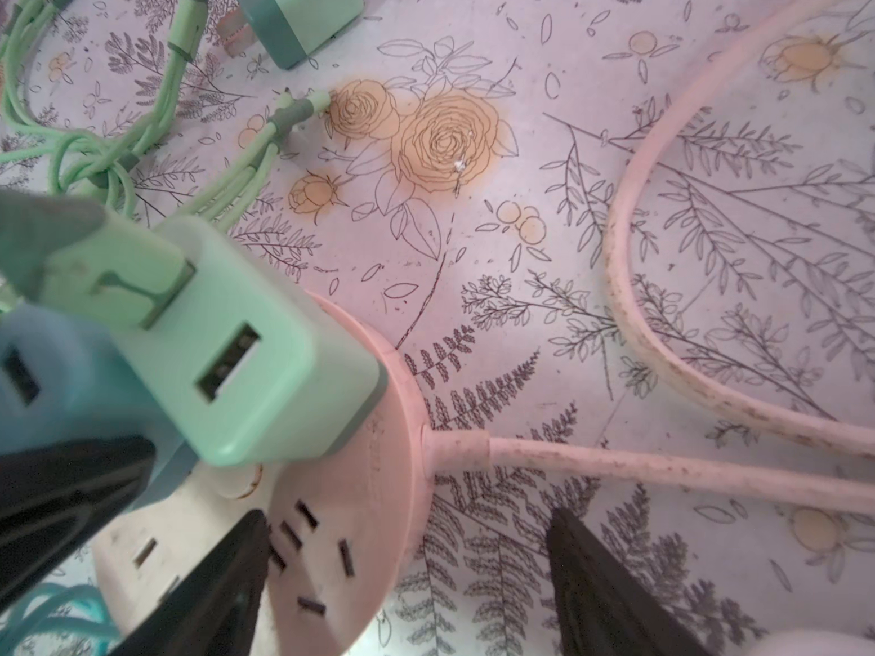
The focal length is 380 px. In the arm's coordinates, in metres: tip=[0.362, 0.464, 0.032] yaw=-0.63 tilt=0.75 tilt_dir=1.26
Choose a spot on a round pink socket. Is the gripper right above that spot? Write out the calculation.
Round pink socket: at (344, 514)
Going straight down, the gripper lands at: (405, 532)
Gap right in the picture ≈ -0.014 m
Gap up in the picture ≈ 0.004 m
Picture right, in the arm's axes = (cos(yaw), sin(yaw)) = (cos(-0.63), sin(-0.63)) = (0.808, -0.589)
Picture up, in the arm's axes = (-sin(yaw), cos(yaw)) = (0.589, 0.808)
Move = gap right · picture right + gap up · picture up = -0.014 · (0.808, -0.589) + 0.004 · (0.589, 0.808) = (-0.009, 0.011) m
Goal = tip + move = (0.362, 0.464) + (-0.009, 0.011) = (0.353, 0.475) m
Length of the move = √((-0.009)² + 0.011²) = 0.014 m
Lined up (within 0.02 m)? 0.014 < 0.02, so yes
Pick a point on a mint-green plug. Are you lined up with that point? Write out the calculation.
Mint-green plug: at (251, 364)
Going straight down, the gripper lands at: (405, 532)
Gap right in the picture ≈ -0.020 m
Gap up in the picture ≈ 0.035 m
Picture right, in the arm's axes = (cos(yaw), sin(yaw)) = (cos(-0.63), sin(-0.63)) = (0.808, -0.589)
Picture up, in the arm's axes = (-sin(yaw), cos(yaw)) = (0.589, 0.808)
Move = gap right · picture right + gap up · picture up = -0.020 · (0.808, -0.589) + 0.035 · (0.589, 0.808) = (0.004, 0.040) m
Goal = tip + move = (0.362, 0.464) + (0.004, 0.040) = (0.366, 0.504) m
Length of the move = √(0.004² + 0.040²) = 0.040 m
Lined up (within 0.02 m)? 0.040 ≥ 0.02, so no
